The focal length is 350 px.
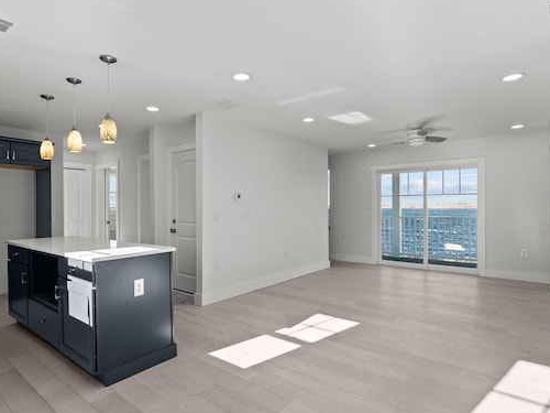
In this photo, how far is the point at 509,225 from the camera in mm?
6477

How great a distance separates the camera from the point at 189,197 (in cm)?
518

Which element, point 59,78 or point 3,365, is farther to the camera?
point 59,78

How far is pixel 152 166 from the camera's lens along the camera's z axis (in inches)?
208

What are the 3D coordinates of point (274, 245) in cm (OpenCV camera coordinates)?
(-2, 65, 596)

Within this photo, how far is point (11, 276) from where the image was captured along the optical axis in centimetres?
369

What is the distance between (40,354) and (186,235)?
2530mm

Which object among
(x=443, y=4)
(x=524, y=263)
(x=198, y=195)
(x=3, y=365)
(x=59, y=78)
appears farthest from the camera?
(x=524, y=263)

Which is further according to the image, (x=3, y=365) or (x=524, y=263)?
(x=524, y=263)

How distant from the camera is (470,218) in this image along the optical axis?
22.9 ft

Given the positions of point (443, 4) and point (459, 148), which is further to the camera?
point (459, 148)

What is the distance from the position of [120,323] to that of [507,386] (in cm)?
289

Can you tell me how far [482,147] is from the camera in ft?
22.1

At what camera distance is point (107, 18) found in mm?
2263

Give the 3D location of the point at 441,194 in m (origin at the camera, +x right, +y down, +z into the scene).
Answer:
(3.25, -0.23, 7.25)

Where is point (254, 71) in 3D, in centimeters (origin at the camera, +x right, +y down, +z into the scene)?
(-19, -123, 326)

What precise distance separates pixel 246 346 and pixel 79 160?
18.6 ft

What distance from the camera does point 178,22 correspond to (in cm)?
237

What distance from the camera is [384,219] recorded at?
7.96 m

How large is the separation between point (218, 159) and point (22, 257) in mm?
2581

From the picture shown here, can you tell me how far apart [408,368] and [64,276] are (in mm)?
2882

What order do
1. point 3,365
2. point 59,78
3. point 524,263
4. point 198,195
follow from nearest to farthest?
1. point 3,365
2. point 59,78
3. point 198,195
4. point 524,263

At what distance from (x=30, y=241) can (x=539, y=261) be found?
24.5ft
